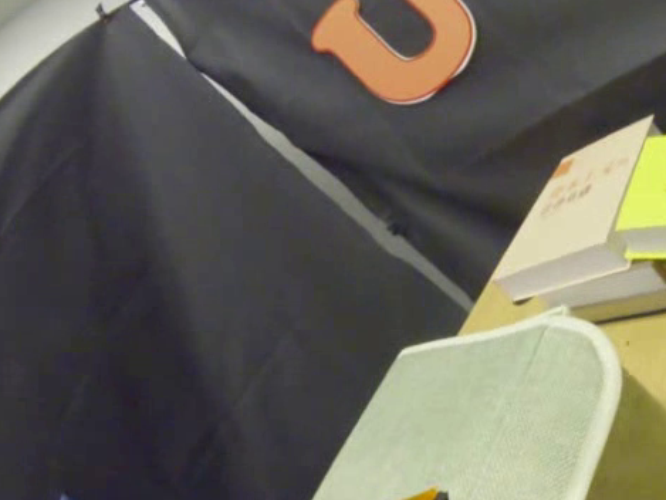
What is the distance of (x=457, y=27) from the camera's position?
657 millimetres

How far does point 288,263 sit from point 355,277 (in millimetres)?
163

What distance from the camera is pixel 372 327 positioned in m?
1.06

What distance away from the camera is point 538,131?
2.203 feet

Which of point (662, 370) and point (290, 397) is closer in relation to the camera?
point (662, 370)

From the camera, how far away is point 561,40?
1.798 feet

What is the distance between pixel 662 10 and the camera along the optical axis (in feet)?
1.36

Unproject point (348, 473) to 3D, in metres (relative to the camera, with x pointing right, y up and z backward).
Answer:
(-0.002, -0.178, -0.302)

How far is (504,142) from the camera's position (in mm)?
734

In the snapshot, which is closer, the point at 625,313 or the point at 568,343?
the point at 568,343

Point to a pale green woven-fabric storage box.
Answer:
(511, 495)

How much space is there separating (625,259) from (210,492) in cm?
112.1

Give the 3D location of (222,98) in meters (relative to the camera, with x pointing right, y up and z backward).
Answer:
(-0.338, 0.449, -1.172)

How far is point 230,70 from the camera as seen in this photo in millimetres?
1150

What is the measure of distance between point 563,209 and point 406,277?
0.64 m

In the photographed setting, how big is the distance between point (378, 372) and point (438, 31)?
0.82m

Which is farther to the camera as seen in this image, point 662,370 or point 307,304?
point 307,304

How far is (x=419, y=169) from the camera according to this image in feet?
3.02
